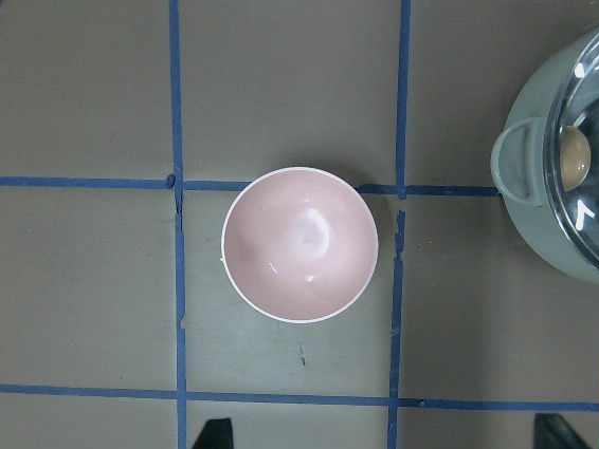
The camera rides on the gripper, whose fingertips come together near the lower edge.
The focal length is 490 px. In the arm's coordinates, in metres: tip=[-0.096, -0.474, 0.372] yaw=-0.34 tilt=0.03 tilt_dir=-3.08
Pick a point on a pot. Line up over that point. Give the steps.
Pot: pixel (584, 154)
Going straight down, the gripper lands at: (362, 274)
Gap right in the picture ≈ 0.201 m
Gap up in the picture ≈ 0.112 m
Picture right, in the arm's axes = (cos(yaw), sin(yaw)) = (cos(-0.34), sin(-0.34)) = (0.943, -0.333)
Picture up, in the arm's axes = (-sin(yaw), cos(yaw)) = (0.333, 0.943)
Move = gap right · picture right + gap up · picture up = 0.201 · (0.943, -0.333) + 0.112 · (0.333, 0.943) = (0.227, 0.039) m
Goal = tip + move = (-0.096, -0.474) + (0.227, 0.039) = (0.131, -0.435) m
Length of the move = √(0.227² + 0.039²) = 0.230 m
Already lined up (within 0.02 m)? 0.230 ≥ 0.02, so no
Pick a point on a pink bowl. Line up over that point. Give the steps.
Pink bowl: pixel (300, 241)
Going straight down, the gripper lands at: (362, 274)
Gap right in the picture ≈ -0.064 m
Gap up in the picture ≈ 0.029 m
Picture right, in the arm's axes = (cos(yaw), sin(yaw)) = (cos(-0.34), sin(-0.34)) = (0.943, -0.333)
Picture up, in the arm's axes = (-sin(yaw), cos(yaw)) = (0.333, 0.943)
Move = gap right · picture right + gap up · picture up = -0.064 · (0.943, -0.333) + 0.029 · (0.333, 0.943) = (-0.051, 0.049) m
Goal = tip + move = (-0.096, -0.474) + (-0.051, 0.049) = (-0.147, -0.425) m
Length of the move = √((-0.051)² + 0.049²) = 0.071 m
Already lined up (within 0.02 m)? 0.071 ≥ 0.02, so no
